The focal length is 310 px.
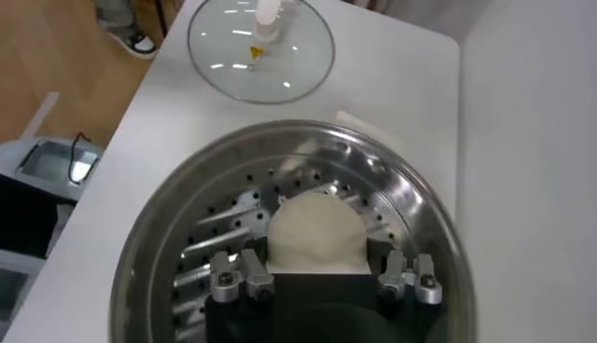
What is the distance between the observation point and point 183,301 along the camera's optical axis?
289 millimetres

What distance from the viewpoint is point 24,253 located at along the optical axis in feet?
2.672

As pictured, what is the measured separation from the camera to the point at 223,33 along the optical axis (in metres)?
0.591

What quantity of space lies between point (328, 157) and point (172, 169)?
0.275 m

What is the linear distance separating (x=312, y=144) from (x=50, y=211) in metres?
0.876

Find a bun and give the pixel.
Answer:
(315, 231)

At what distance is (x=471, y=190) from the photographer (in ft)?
1.731

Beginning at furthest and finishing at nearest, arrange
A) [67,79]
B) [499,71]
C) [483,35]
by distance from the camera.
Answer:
[67,79] > [483,35] > [499,71]

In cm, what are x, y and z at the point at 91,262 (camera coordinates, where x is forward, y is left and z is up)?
(42.2, 28.9, -12.0)

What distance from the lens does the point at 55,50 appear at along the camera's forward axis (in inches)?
54.11

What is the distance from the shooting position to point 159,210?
0.256 metres

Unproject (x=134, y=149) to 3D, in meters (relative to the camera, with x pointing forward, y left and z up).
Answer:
(0.489, 0.266, 0.041)

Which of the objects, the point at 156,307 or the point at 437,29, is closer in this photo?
the point at 156,307

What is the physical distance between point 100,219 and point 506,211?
587mm

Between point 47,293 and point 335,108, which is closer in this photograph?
point 47,293

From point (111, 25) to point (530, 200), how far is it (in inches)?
64.41

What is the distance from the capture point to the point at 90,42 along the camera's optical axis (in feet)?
4.655

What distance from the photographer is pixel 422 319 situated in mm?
141
